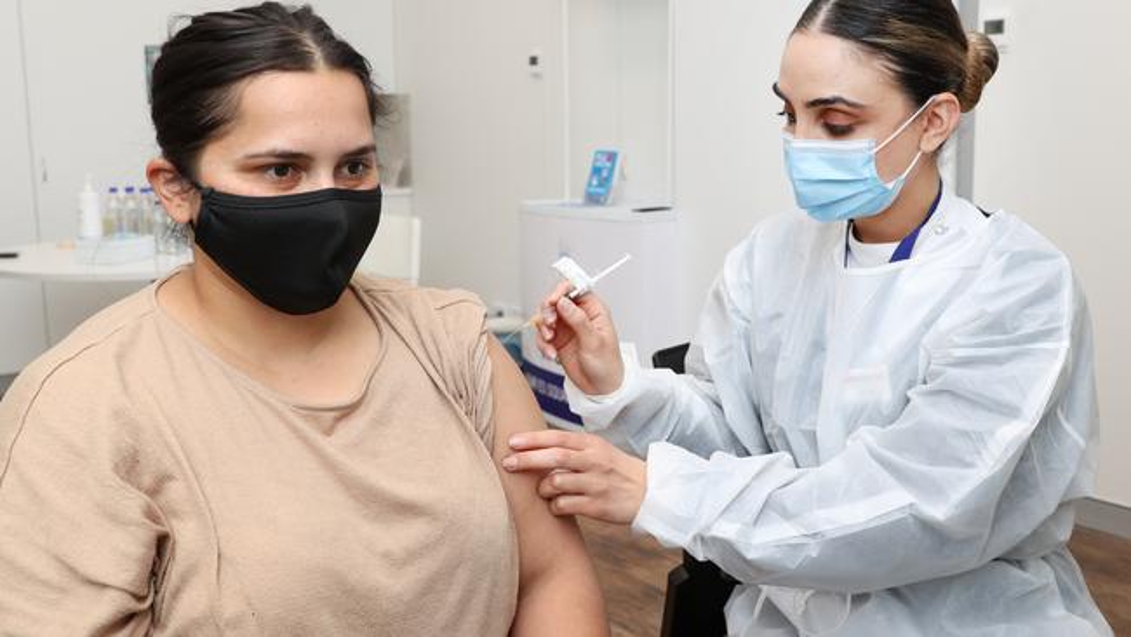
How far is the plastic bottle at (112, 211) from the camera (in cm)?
398.2
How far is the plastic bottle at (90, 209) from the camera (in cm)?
379.9
